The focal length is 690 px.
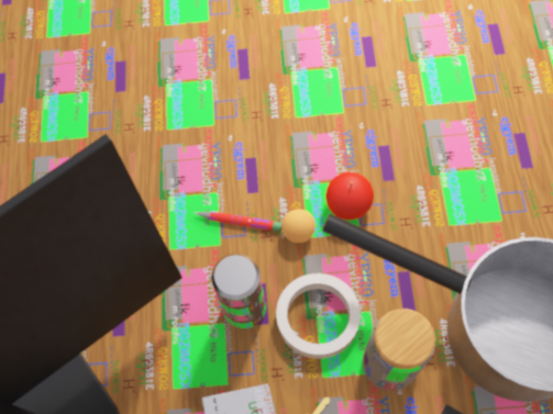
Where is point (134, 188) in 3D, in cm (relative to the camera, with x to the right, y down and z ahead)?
(-12.0, -1.6, 57.9)

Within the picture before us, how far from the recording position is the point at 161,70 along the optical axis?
1013 millimetres

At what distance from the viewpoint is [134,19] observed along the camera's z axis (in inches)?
41.47

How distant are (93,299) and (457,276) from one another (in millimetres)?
393

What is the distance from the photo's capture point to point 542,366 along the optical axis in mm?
816

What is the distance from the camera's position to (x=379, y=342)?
0.700 m

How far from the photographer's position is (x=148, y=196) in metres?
0.930

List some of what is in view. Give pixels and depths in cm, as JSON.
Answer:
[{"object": "marker", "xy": [241, 221], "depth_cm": 89.8}, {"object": "ball", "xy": [298, 225], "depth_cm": 86.0}]

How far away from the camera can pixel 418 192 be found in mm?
918

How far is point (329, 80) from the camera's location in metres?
0.994

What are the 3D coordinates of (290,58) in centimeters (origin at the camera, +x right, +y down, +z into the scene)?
(2.0, -21.5, 101.2)

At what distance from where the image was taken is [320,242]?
2.934ft

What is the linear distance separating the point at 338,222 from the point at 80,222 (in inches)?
12.22
